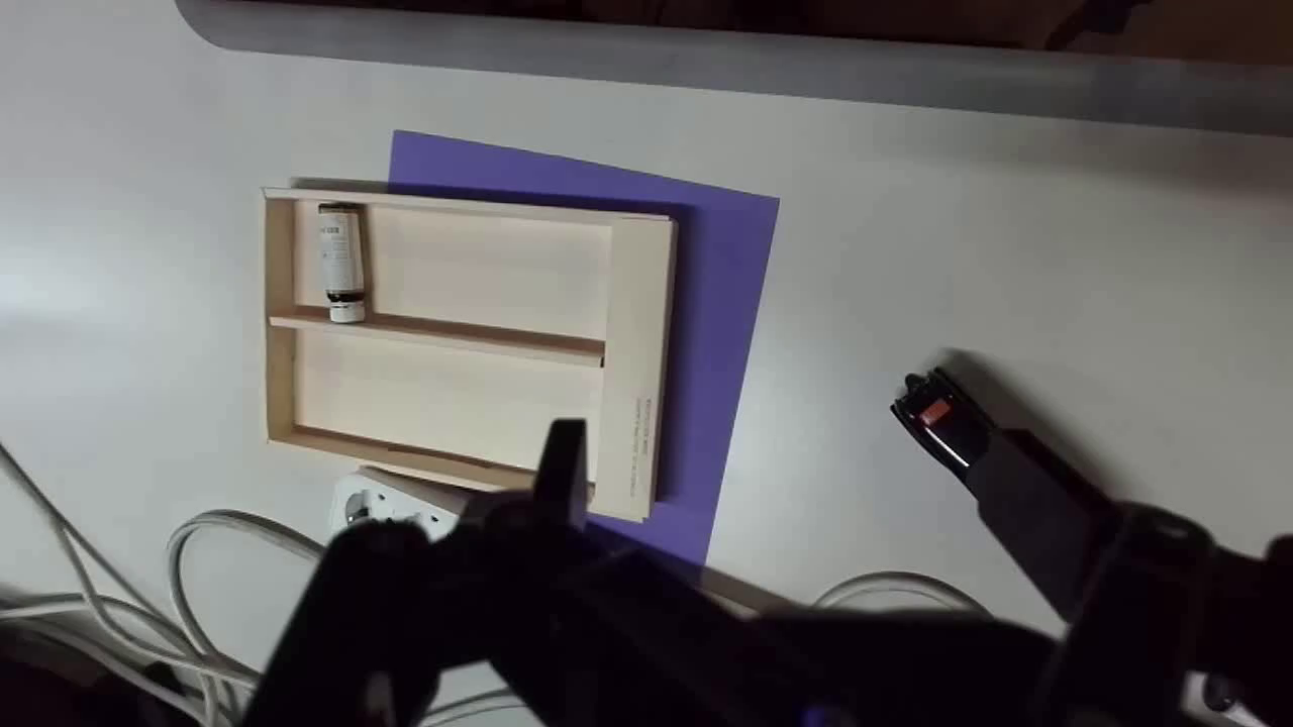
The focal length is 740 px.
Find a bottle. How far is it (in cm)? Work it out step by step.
Location: (338, 215)
Opposite edges: (339, 203), (345, 322)
Size in the image = sqrt((345 - 339)^2 + (322 - 203)^2) = 119 px
Actual size ≈ 7.8 cm
Depth = focal length * actual size / size in the image = 740 * 7.8 / 119 = 48.5 cm
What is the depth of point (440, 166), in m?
0.478
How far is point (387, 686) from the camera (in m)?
0.083
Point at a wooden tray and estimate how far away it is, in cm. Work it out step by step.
Location: (509, 339)
Opposite edges: (448, 482), (470, 201)
Size in the image = sqrt((470 - 448)^2 + (482 - 201)^2) = 282 px
Actual size ≈ 18.3 cm
Depth = focal length * actual size / size in the image = 740 * 18.3 / 282 = 48.0 cm
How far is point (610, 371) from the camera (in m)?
0.447
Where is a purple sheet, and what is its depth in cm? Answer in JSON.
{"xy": [446, 168], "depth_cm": 47.7}
